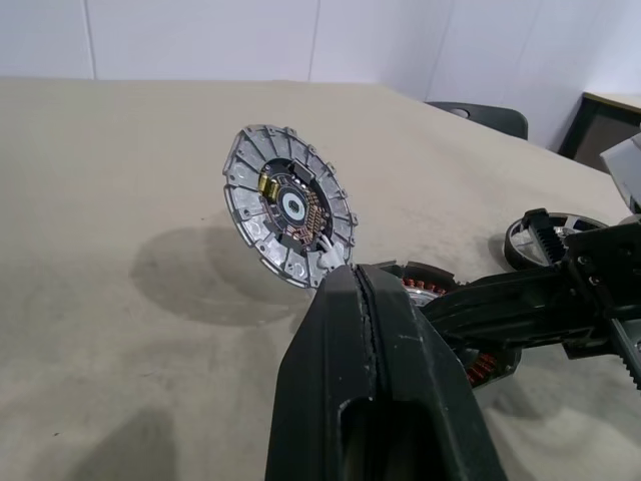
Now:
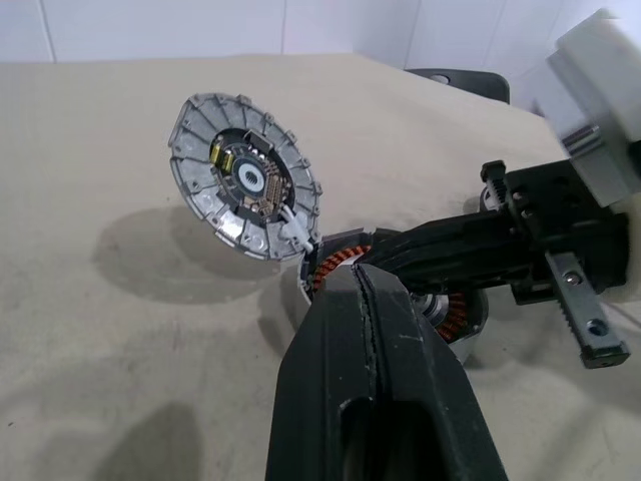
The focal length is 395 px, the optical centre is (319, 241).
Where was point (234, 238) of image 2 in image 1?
[278, 266]
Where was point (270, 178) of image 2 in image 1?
[311, 208]
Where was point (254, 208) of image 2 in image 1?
[296, 237]
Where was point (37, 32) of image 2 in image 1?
[82, 49]
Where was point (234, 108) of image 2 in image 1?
[281, 139]
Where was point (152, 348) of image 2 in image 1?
[189, 367]
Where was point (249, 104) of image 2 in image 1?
[295, 136]
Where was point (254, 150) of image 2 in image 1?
[297, 180]
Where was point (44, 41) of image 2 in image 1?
[88, 57]
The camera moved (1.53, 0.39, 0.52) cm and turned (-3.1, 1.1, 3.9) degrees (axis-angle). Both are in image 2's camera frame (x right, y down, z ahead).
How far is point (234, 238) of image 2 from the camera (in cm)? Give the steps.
Same point in image 1: (278, 266)
Lens distortion: small
Without the rotation = (278, 266) rotated by (3.1, -1.1, -3.9) degrees = (271, 248)
Disparity in x = 271 − 234 = 37 px
Pixels from centre = 271 − 319 = -48 px
Depth = (focal length × move right − pixels from centre × move ahead) ÷ disparity = (395 × 1.53 − (-48) × 0.52) ÷ 37 = (604.35 − (-24.96)) ÷ 37 = 629.31 ÷ 37 = 17.0 cm
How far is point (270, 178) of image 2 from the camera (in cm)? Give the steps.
Same point in image 1: (311, 208)
Lens distortion: small
Without the rotation = (311, 208) rotated by (3.1, -1.1, -3.9) degrees = (300, 187)
Disparity in x = 300 − 270 = 30 px
Pixels from centre = 300 − 319 = -19 px
Depth = (focal length × move right − pixels from centre × move ahead) ÷ disparity = (395 × 1.53 − (-19) × 0.52) ÷ 30 = (604.35 − (-9.88)) ÷ 30 = 614.23 ÷ 30 = 20.5 cm
